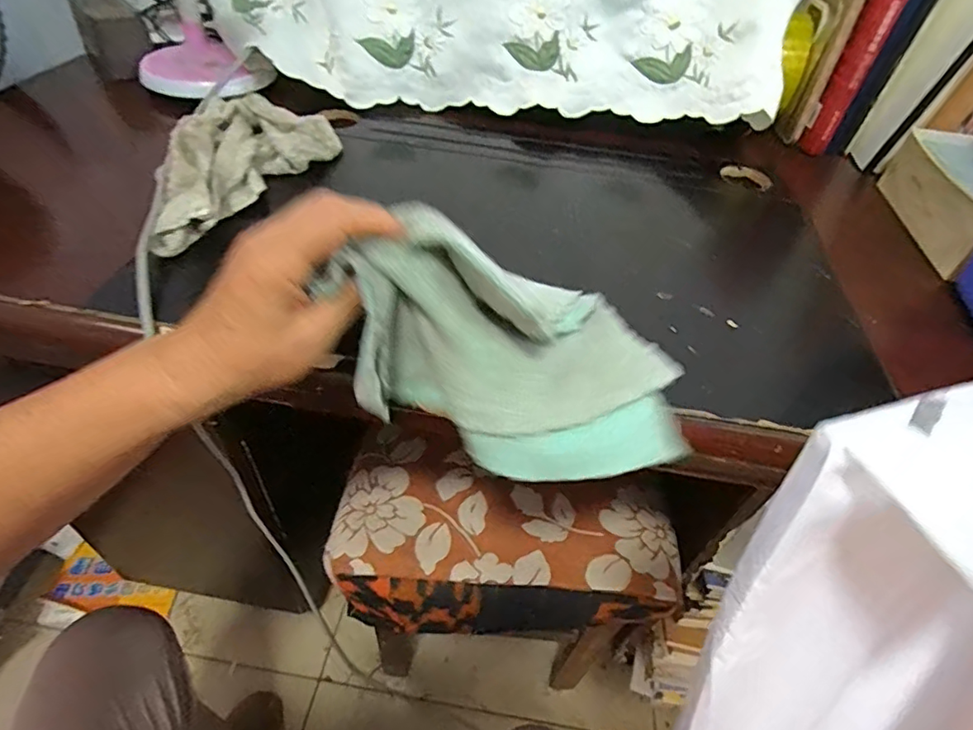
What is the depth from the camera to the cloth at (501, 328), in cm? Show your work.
Edges: (325, 267), (685, 454)
True span parallel to the image plane ≈ 22.9 cm
Apparent span = √((685 − 325)² + (454 − 267)²) = 406 px
Focal length ≈ 540 px
Depth = focal length × true span ÷ apparent span = 540 × 22.9 ÷ 406 = 30.5 cm
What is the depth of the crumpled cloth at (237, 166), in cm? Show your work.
Edges: (150, 250), (337, 133)
True span parallel to the image plane ≈ 19.4 cm
Apparent span = √((337 − 150)² + (250 − 133)²) = 221 px
Depth = focal length × true span ÷ apparent span = 540 × 19.4 ÷ 221 = 47.4 cm
